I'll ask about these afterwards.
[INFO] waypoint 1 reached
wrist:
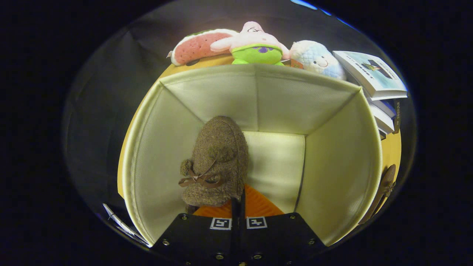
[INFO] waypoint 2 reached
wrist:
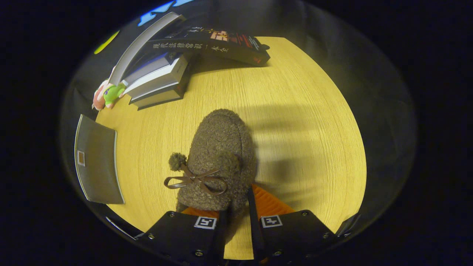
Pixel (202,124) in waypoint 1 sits 0.198m from the camera.
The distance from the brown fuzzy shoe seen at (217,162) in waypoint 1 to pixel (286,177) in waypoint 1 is 0.139m.
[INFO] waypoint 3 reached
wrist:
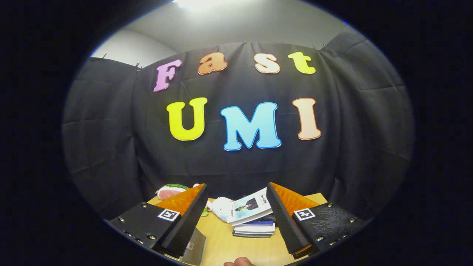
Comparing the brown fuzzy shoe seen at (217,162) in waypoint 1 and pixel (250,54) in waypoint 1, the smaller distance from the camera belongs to the brown fuzzy shoe seen at (217,162) in waypoint 1.
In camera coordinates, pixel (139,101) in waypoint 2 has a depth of 0.214m.
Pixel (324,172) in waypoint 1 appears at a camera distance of 0.123m.
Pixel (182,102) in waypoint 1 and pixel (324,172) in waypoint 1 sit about 0.210m from each other.
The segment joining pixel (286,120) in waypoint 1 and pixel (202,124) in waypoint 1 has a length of 0.134m.
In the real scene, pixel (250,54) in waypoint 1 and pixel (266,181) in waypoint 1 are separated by 0.319m, point to point.
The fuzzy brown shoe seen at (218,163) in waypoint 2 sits 0.114m from the camera.
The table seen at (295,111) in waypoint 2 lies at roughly 0.195m from the camera.
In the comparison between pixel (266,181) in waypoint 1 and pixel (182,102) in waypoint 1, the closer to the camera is pixel (182,102) in waypoint 1.
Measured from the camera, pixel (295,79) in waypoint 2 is 0.222m away.
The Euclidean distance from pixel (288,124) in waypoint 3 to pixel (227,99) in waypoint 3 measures 0.437m.
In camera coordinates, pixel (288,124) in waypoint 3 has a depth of 0.728m.
